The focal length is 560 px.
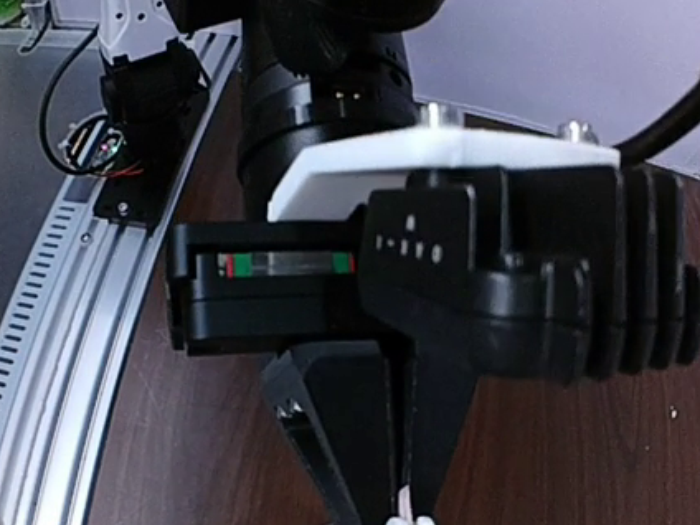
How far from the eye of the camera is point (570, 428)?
46.5 centimetres

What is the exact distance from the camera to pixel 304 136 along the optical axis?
15.1 centimetres

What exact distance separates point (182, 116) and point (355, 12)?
463 mm

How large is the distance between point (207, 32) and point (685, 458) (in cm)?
75.7

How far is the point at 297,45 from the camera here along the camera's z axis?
0.148m

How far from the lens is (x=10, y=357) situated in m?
0.428

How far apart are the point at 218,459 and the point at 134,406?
83 mm

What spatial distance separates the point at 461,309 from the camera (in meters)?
0.059

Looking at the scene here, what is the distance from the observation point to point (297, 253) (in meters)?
0.126

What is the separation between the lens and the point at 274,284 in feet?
0.399

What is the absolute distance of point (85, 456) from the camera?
1.300 ft

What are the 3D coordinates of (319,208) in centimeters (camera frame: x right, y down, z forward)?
(-0.7, -1.2, 12.5)

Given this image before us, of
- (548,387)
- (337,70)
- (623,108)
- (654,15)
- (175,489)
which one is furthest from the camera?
(623,108)

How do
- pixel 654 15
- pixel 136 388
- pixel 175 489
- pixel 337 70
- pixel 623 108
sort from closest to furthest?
pixel 337 70, pixel 175 489, pixel 136 388, pixel 654 15, pixel 623 108

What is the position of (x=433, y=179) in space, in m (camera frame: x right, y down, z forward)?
(0.011, -0.011, 0.072)

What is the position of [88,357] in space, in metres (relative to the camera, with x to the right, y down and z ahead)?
(-0.225, 0.078, 0.441)

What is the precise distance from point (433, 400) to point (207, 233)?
0.064 meters

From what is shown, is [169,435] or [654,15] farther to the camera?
[654,15]

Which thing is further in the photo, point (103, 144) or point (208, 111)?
point (208, 111)

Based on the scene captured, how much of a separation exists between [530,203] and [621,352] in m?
0.020

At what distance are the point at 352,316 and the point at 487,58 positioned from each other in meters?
0.625

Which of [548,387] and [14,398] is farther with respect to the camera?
[548,387]

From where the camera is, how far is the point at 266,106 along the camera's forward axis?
0.159 meters
